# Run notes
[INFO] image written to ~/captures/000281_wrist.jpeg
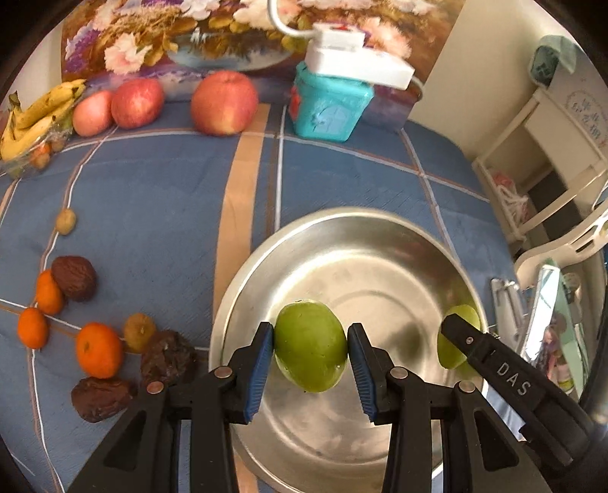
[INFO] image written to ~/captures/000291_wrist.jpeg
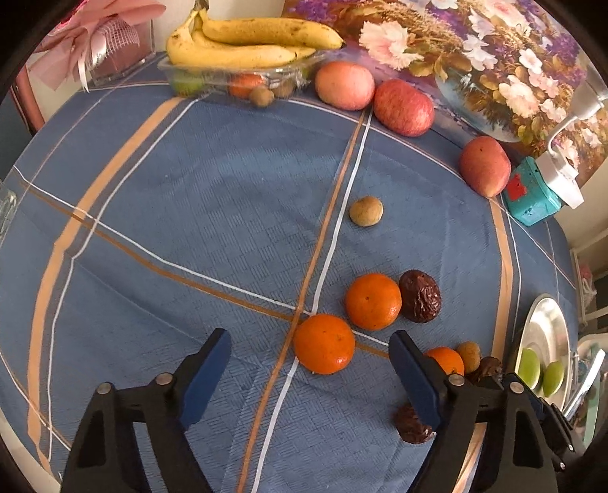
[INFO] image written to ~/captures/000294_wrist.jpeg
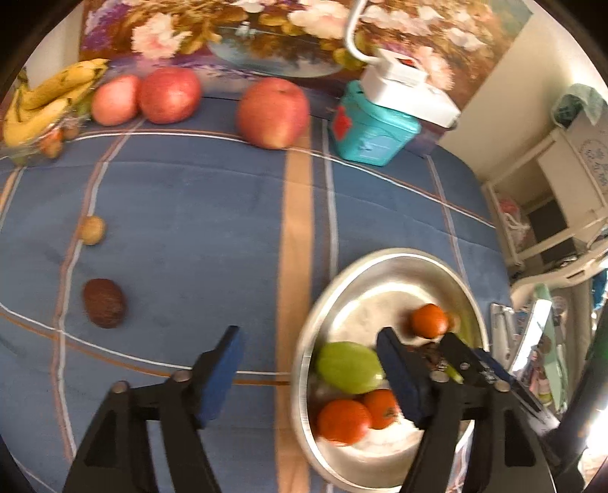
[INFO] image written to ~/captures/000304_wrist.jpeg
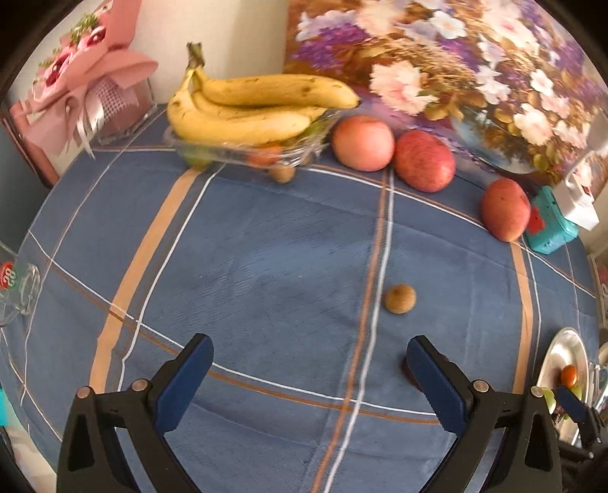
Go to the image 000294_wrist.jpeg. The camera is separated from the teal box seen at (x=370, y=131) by 21.0 cm.
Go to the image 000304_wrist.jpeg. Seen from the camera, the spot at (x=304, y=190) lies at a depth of 23.4 cm.
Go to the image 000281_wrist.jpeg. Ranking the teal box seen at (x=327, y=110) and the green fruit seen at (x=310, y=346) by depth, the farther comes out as the teal box.
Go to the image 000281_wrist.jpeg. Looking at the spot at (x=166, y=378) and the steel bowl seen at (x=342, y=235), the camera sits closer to the spot at (x=166, y=378).
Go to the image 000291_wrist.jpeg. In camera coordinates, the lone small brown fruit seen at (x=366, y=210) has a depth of 17.0 cm.
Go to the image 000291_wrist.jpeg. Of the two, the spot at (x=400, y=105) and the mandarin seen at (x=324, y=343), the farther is the spot at (x=400, y=105).
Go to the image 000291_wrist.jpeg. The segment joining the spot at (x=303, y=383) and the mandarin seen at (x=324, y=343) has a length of 3.8 cm.
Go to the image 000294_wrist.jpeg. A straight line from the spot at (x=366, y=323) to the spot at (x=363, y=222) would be 9.8 cm long.
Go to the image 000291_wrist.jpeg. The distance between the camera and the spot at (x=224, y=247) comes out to 15.5 cm.
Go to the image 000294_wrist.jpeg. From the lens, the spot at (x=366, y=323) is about 19.7 cm away.
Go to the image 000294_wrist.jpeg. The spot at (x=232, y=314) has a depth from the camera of 16.3 cm.
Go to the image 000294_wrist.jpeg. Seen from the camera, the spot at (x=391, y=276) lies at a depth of 20.6 cm.
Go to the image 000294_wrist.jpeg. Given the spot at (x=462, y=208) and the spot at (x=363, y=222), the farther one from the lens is the spot at (x=462, y=208).
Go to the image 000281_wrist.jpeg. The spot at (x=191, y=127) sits 21.1 cm from the camera.
